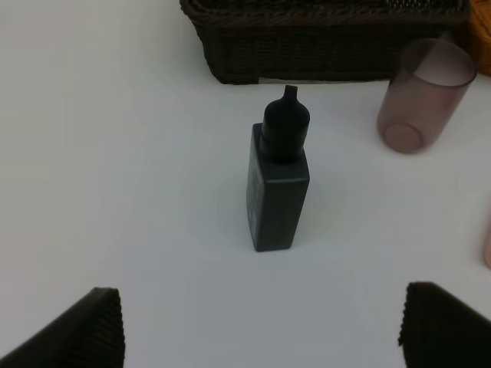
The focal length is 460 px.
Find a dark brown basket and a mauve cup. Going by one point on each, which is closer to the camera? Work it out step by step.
Dark brown basket: pixel (322, 46), depth: about 49.7 cm
Mauve cup: pixel (423, 95), depth: about 42.7 cm
Depths: 42.7 < 49.7
Closer to the camera: mauve cup
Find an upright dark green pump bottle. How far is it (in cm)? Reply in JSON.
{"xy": [278, 180], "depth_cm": 32.9}
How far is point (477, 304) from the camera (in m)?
0.394
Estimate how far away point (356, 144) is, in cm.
50.0
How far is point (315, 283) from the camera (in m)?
0.397
